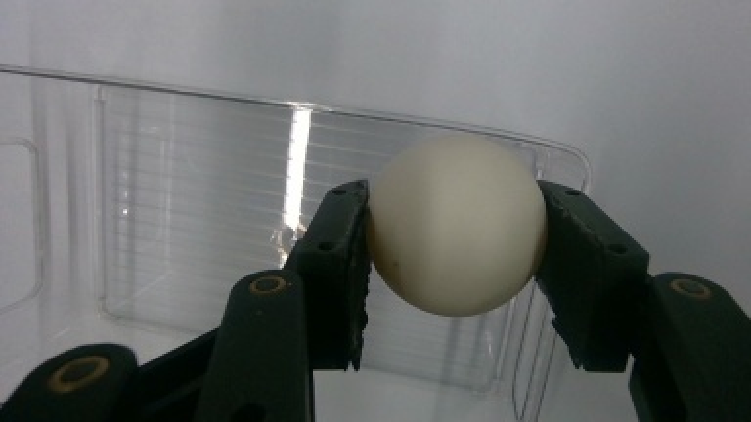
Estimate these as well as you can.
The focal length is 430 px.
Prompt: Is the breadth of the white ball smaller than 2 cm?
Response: No

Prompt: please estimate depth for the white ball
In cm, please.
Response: 7.5 cm

